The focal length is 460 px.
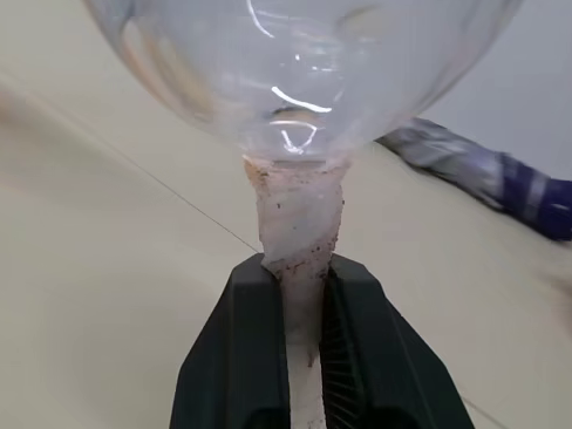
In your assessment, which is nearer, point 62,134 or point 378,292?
point 378,292

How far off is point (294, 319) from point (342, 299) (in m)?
0.011

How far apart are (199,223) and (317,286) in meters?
0.178

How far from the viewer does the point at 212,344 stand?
0.068m

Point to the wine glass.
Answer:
[299,46]

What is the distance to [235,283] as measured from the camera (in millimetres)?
78

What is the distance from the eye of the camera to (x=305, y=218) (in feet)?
0.251

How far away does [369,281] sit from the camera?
0.082 meters

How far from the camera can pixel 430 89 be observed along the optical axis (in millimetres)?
95

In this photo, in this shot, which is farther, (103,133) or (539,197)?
(539,197)

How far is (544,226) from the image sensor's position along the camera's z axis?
0.447 m

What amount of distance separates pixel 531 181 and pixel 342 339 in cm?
44.3

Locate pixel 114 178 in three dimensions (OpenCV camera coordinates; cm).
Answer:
(-9.9, -2.1, 25.8)

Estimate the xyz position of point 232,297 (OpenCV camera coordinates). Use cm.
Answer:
(-0.9, 1.3, 7.5)

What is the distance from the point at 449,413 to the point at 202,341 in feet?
0.117

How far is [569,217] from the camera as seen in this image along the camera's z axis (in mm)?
436

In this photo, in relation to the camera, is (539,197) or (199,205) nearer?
(199,205)

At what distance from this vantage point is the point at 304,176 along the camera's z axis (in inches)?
2.92
